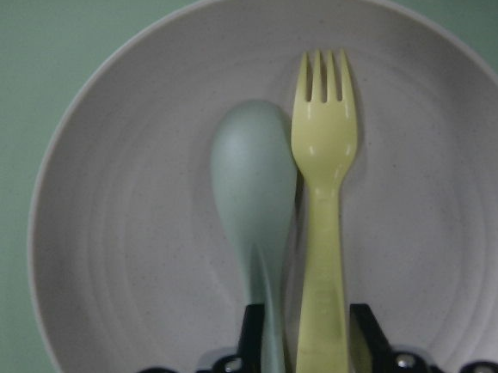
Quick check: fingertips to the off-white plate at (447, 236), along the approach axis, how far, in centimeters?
1.4 cm.
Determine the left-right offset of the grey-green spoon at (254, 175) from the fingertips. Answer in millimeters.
Left 21 mm.
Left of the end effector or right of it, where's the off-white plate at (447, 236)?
Right.
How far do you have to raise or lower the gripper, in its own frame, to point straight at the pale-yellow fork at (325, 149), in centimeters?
Up 7.2 cm.
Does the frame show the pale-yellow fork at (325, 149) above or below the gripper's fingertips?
Above.
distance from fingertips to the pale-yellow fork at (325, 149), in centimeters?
7.2 cm.
